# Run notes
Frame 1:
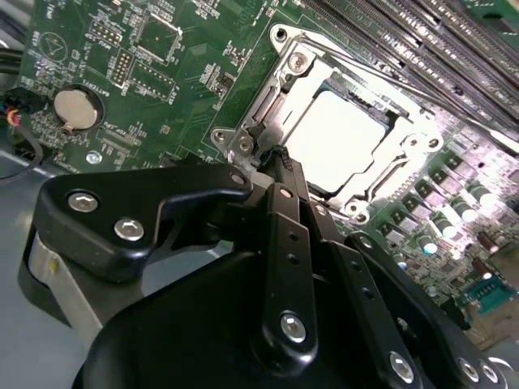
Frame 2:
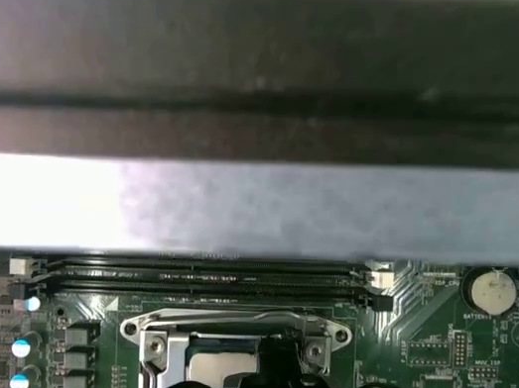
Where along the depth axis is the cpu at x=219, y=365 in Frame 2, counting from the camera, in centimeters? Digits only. 16.8
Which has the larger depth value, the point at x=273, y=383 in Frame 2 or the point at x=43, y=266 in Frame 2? point at x=43, y=266 in Frame 2
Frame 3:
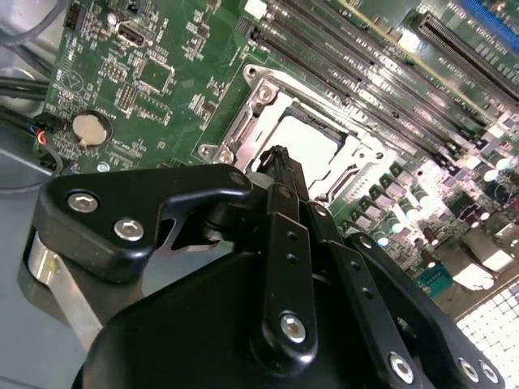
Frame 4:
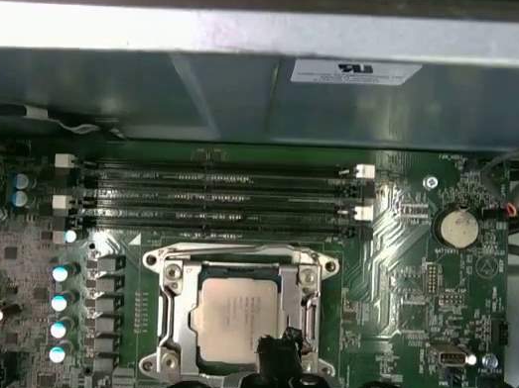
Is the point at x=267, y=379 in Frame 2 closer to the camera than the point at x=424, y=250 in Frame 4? Yes.
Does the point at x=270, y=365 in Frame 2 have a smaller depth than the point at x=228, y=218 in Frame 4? Yes.
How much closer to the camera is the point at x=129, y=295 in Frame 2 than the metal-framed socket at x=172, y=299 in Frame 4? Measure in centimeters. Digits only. 2.7
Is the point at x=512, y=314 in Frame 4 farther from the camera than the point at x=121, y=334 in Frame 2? Yes.
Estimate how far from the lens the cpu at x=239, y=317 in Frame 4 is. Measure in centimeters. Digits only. 20.0
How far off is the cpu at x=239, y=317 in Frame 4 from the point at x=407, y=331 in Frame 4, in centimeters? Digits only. 9.1
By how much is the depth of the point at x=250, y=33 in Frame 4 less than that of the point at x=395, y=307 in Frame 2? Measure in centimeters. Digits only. 12.0
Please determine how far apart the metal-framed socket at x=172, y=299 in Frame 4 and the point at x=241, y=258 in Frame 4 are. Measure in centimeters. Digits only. 4.2
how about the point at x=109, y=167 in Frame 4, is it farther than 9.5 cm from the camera Yes.
